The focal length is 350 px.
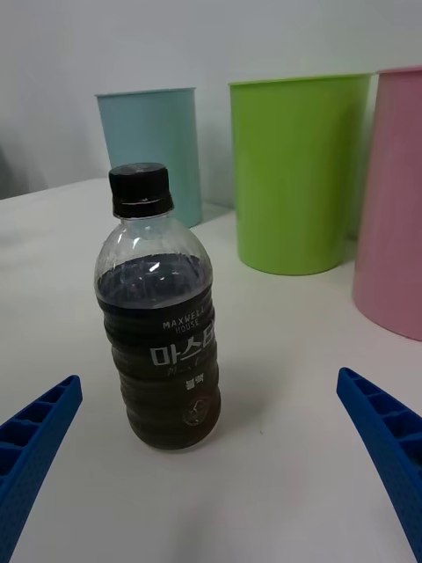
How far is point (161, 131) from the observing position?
0.522 m

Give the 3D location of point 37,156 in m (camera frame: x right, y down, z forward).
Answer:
(-0.683, -0.515, 1.377)

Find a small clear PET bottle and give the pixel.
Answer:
(163, 313)

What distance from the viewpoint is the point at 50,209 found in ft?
2.577

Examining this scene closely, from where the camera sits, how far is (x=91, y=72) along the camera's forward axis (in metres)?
0.875

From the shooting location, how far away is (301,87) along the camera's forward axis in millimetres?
337

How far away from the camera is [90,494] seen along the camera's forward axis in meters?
0.214

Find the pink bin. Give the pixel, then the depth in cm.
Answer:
[394, 202], 29.3 cm

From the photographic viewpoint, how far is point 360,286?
1.191ft

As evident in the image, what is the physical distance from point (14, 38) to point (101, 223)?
0.906m

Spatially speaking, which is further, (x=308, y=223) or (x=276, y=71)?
(x=276, y=71)

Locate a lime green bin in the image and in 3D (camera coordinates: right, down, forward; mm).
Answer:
(296,171), at (99, -124, 381)

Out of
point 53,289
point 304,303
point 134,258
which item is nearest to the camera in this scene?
point 134,258

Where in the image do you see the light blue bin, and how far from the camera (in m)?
(151, 149), 0.532 m

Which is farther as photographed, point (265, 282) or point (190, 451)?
point (265, 282)

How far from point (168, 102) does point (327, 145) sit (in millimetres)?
260

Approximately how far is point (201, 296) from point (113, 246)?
0.176 feet

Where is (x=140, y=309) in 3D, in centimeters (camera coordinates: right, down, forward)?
(-3.4, 1.3, 17.8)

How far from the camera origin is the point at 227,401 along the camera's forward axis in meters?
0.273

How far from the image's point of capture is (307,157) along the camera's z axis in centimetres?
37.2

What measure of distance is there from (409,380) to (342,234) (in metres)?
0.217
